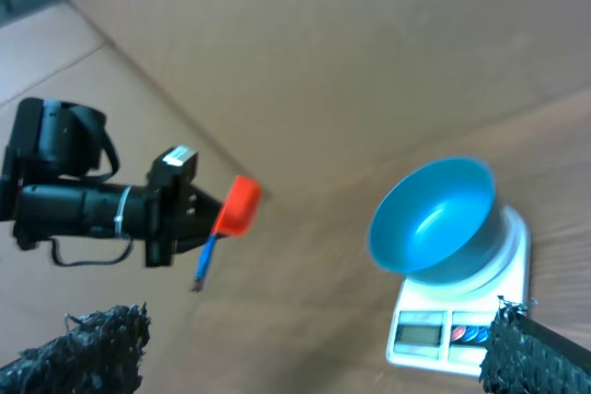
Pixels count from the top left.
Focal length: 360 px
Euclidean distance, fingertips → the white scale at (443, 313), in mm? No need to be exact. Reply in plain English.
=> 354 mm from the fingertips.
If the end effector travels 500 mm straight along where it's pointed, does it stop short of the blue bowl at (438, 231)?
=> No.
Is the target, the blue bowl, left or right of where the fingers are? Reply in plain English.
=> Looks like right.
